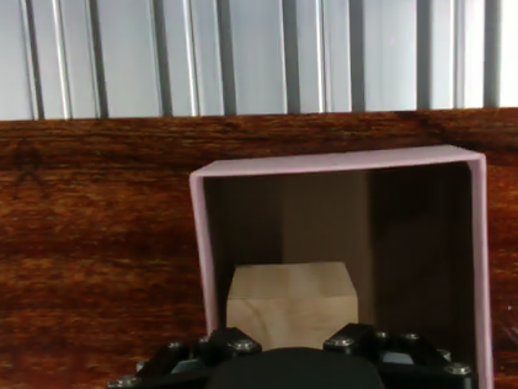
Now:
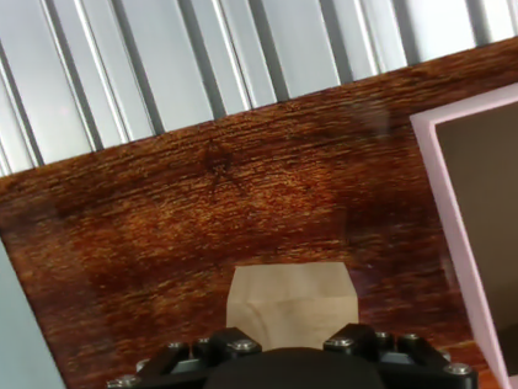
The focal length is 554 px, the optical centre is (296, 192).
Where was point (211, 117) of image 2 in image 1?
[28, 117]
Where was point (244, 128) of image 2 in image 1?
[58, 135]
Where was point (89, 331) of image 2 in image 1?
out of view
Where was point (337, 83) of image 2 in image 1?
[157, 114]
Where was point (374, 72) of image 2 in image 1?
[193, 112]
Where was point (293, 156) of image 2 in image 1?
[101, 172]
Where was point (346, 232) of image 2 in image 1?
[138, 254]
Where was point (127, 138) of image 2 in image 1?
out of view
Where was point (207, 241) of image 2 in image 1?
[2, 234]
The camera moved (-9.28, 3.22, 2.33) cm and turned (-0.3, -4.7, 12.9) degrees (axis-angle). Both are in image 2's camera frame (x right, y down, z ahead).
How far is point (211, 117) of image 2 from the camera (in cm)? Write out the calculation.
Same point in image 1: (28, 117)
Lens distortion: small
With the camera's turn undone = (28, 117) rotated by (0.3, 4.7, -12.9) degrees = (72, 171)
Disparity in x = 72 - 211 = -139 px
Pixels from centre = 72 - 296 = -224 px
Depth = (focal length * move right - pixels from centre * move ahead) / disparity = (554 * (-9.28) - (-224) * 2.33) / (-139) = (-5141.12 - (-521.92)) / (-139) = -4619.2 / (-139) = 33.2 cm
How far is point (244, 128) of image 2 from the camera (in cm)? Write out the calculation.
Same point in image 1: (58, 135)
Lens distortion: small
With the camera's turn undone = (58, 135) rotated by (0.3, 4.7, -12.9) degrees = (103, 182)
Disparity in x = 103 - 244 = -141 px
Pixels from centre = 103 - 296 = -193 px
Depth = (focal length * move right - pixels from centre * move ahead) / disparity = (554 * (-9.28) - (-193) * 2.33) / (-141) = (-5141.12 - (-449.69)) / (-141) = -4691.43 / (-141) = 33.3 cm
